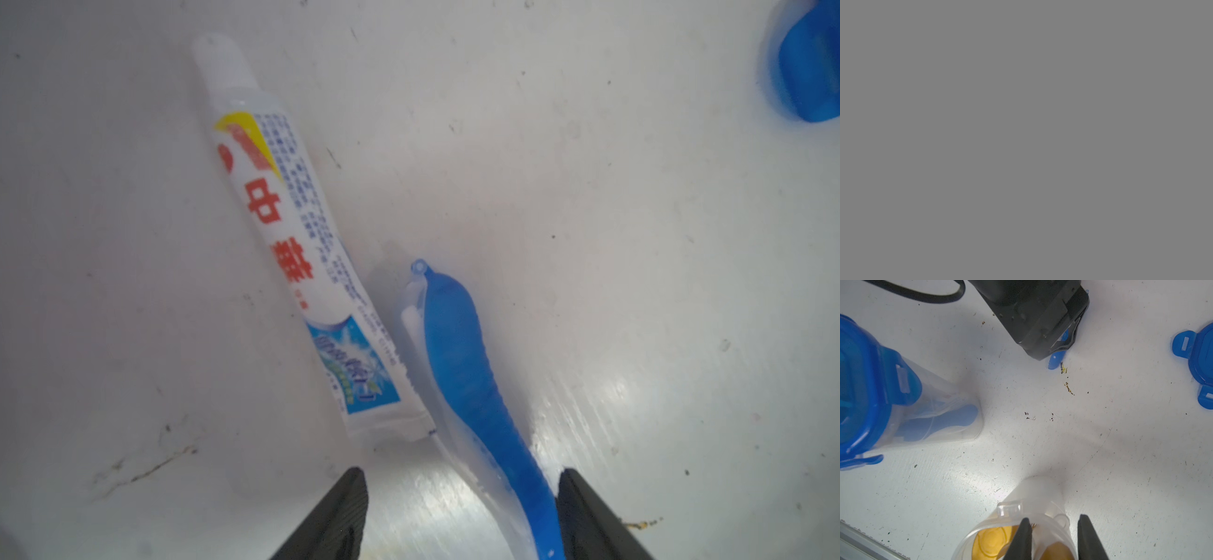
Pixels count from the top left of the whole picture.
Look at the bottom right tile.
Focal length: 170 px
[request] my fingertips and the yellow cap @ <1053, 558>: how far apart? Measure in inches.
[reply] 0.8
